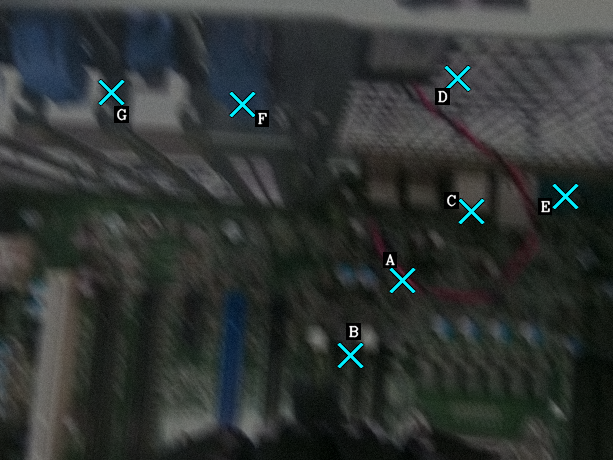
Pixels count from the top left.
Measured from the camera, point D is 104mm away.
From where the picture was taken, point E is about 201mm away.
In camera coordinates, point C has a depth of 184mm.
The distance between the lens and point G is 98mm.
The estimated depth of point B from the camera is 197mm.
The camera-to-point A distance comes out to 203mm.
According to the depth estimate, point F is 89mm from the camera.
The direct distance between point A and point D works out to 117mm.
